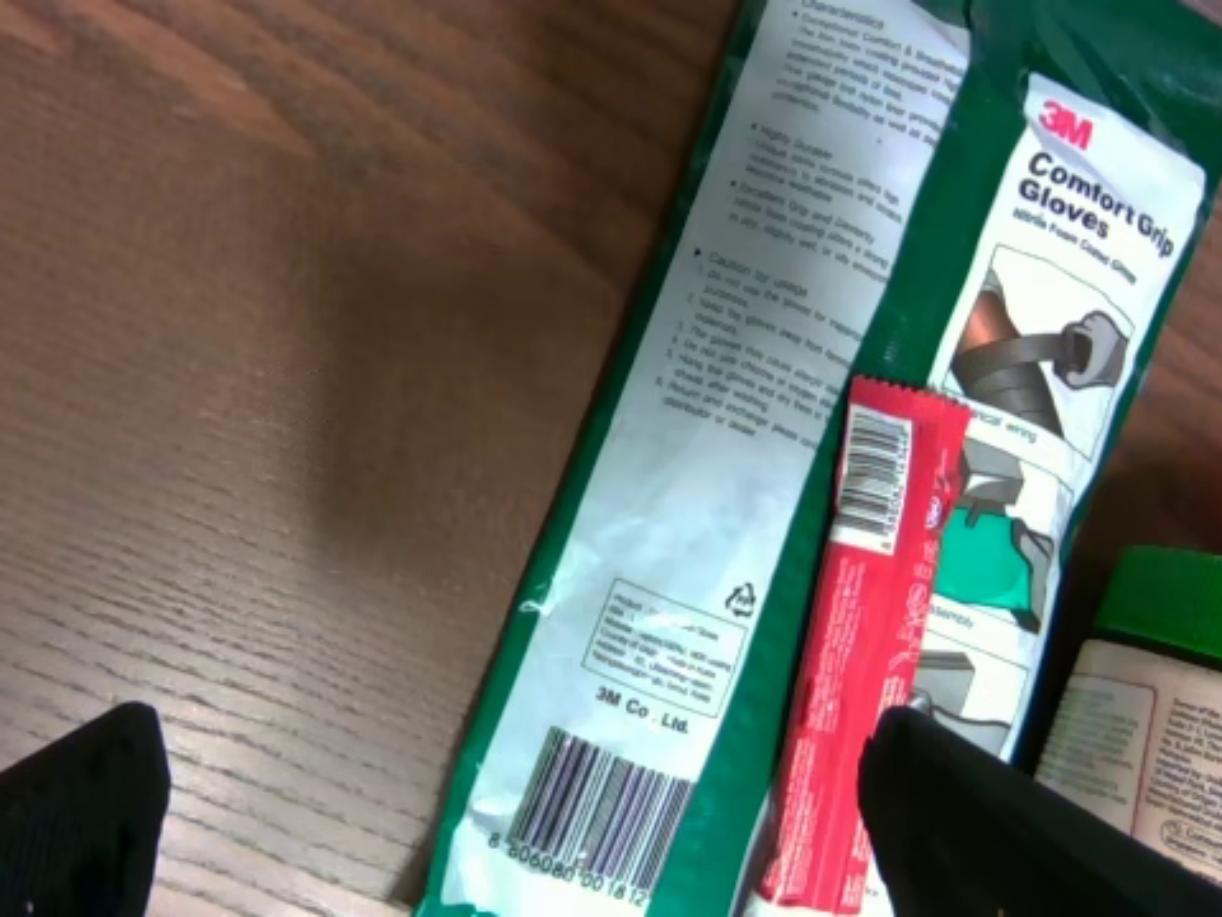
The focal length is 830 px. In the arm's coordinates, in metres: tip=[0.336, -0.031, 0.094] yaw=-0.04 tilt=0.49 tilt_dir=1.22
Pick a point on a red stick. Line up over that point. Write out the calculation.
Red stick: at (864, 663)
Where the gripper would land: (433, 602)
Gap right in the image: about 0.098 m
Gap up in the image: about -0.011 m
Image right, in the arm's axes = (cos(yaw), sin(yaw)) = (cos(-0.04), sin(-0.04)) = (0.999, -0.040)
Image up, in the arm's axes = (-sin(yaw), cos(yaw)) = (0.040, 0.999)
Move = gap right * image right + gap up * image up = 0.098 * (0.999, -0.040) + (-0.011) * (0.040, 0.999) = (0.097, -0.015) m
Target = tip + move = (0.336, -0.031) + (0.097, -0.015) = (0.433, -0.046) m
Length of the move = sqrt(0.097^2 + (-0.015)^2) = 0.098 m
Lined up already (within 0.02 m)? 0.098 >= 0.02, so no
